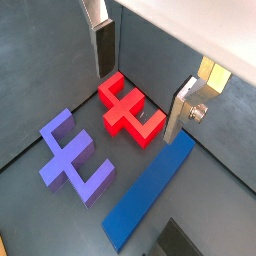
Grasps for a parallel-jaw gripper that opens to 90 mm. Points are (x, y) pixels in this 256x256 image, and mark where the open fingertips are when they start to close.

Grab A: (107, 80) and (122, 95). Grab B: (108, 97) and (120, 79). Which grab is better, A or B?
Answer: A

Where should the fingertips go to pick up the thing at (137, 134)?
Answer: [[122, 97], [144, 117]]

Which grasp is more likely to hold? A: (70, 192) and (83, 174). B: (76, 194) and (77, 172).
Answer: A

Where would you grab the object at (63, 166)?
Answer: [[65, 193], [86, 171]]

